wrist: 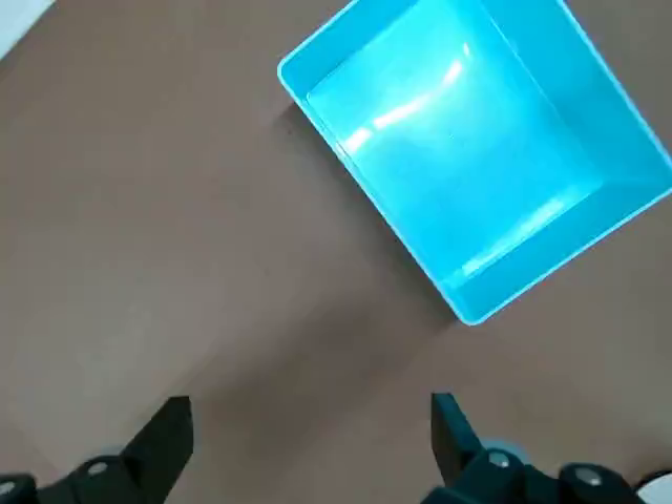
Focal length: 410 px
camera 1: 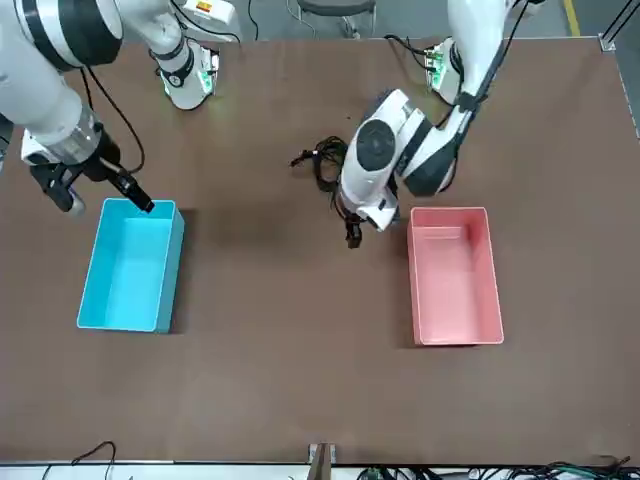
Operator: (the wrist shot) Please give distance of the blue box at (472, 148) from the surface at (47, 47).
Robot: 538 millimetres
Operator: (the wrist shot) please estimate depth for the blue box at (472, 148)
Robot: 480 millimetres
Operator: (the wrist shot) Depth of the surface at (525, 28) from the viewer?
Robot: 419 millimetres
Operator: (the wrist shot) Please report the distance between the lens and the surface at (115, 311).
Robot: 547 millimetres
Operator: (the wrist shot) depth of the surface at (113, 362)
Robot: 559 millimetres
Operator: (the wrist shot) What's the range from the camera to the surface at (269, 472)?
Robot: 564 millimetres
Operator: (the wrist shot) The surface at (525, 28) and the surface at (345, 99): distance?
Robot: 203 millimetres
